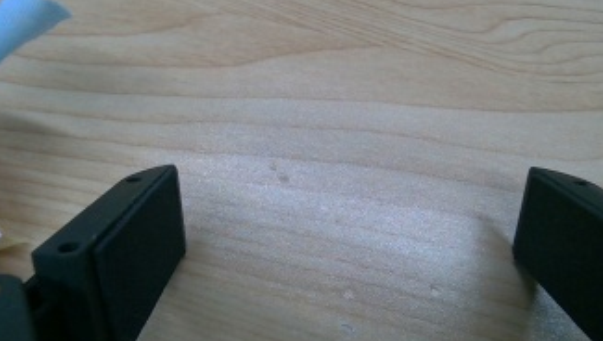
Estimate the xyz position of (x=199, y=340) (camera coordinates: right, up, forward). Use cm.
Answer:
(-2.3, -3.8, 9.0)

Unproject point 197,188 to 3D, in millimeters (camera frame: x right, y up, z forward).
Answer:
(-27, -5, 107)

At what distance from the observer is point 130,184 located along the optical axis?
3.08 inches

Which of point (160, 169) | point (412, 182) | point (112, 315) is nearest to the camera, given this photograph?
point (112, 315)

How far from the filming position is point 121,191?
7.5cm

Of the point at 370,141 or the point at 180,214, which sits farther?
the point at 370,141

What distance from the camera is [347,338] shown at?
0.293 ft

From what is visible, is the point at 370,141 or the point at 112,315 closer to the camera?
the point at 112,315

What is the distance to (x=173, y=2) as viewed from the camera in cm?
14.0

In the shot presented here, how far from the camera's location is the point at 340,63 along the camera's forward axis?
12.5 cm

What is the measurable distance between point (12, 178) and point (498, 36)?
15.0 cm

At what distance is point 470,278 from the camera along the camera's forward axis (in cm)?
9.4

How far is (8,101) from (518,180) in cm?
14.8

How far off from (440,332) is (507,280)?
0.021m

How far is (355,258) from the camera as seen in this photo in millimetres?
97

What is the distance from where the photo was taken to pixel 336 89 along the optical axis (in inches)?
4.75

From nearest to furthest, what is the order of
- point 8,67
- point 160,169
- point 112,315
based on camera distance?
point 112,315 < point 160,169 < point 8,67

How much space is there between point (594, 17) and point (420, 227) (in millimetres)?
101

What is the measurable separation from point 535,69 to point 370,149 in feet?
0.199

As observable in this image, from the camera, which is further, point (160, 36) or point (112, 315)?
point (160, 36)

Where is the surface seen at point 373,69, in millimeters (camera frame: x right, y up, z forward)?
(22, 31, 124)

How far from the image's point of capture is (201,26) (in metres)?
0.134

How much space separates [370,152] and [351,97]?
0.064 feet
